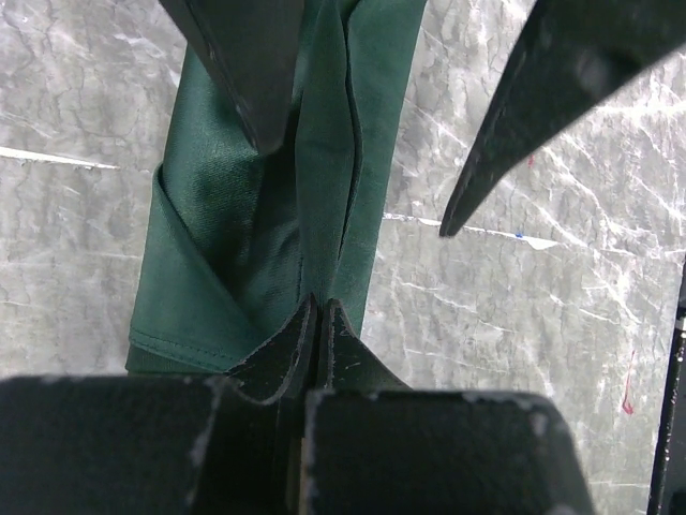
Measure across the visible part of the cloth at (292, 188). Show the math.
Real size ≈ 9.5 cm
Endpoints: (163, 163), (382, 206)
Apparent size = √((382 - 163)² + (206 - 163)²) = 223 px
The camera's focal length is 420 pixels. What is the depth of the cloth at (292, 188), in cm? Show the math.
Distance = focal length × real size / apparent size = 420 × 9.5 / 223 = 17.9 cm
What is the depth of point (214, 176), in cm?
17.1
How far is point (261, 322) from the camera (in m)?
0.179
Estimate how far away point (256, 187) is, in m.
0.176
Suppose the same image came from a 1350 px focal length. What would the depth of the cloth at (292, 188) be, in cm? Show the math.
Distance = focal length × real size / apparent size = 1350 × 9.5 / 223 = 57.5 cm
